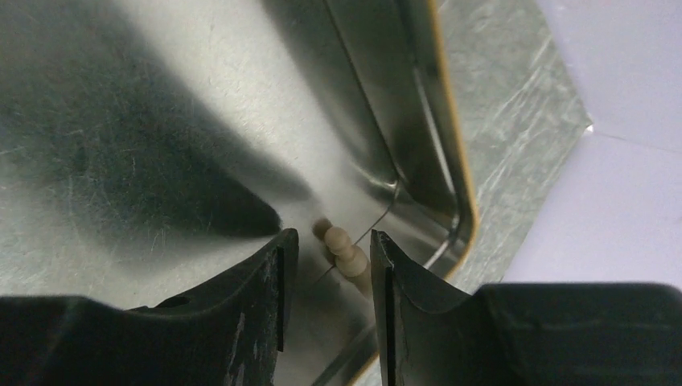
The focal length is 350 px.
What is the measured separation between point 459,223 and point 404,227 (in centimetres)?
3.1

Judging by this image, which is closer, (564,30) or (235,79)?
(235,79)

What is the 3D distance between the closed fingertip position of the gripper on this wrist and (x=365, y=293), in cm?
4.0

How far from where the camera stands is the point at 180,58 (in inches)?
4.15

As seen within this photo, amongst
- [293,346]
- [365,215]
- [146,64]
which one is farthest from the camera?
[365,215]

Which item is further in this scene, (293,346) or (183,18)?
(293,346)

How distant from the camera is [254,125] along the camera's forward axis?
0.424ft

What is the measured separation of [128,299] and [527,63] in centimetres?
26.6

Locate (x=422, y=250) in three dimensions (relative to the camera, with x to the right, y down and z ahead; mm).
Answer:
(35, 28, 164)

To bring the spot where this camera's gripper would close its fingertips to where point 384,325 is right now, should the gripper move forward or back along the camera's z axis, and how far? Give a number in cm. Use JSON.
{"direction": "back", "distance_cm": 4.4}

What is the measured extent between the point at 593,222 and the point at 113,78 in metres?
0.451

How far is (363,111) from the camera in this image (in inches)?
6.26

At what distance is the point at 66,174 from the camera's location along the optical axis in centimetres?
9.9

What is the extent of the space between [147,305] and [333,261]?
0.088m

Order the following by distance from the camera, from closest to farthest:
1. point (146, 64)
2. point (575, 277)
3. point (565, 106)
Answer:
point (146, 64) < point (565, 106) < point (575, 277)

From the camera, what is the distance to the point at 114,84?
9.8 centimetres

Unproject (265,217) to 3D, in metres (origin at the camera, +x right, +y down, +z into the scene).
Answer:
(-0.035, 0.011, 0.149)

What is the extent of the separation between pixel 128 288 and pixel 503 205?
0.942ft

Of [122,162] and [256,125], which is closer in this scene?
[122,162]

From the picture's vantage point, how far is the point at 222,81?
0.380 feet

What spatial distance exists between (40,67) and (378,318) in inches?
4.83

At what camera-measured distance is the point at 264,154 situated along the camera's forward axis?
137mm

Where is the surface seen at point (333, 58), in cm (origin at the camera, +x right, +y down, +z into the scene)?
(-0.6, -5.3, 13.8)

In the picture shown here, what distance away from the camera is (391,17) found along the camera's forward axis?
10.2cm

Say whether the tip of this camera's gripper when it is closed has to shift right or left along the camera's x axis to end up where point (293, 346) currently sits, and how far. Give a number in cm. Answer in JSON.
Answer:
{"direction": "left", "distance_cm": 1.9}

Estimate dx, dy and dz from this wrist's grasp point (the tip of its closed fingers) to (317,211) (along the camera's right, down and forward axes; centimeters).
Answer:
(-0.9, -0.9, 1.7)

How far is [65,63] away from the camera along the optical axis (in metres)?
0.089
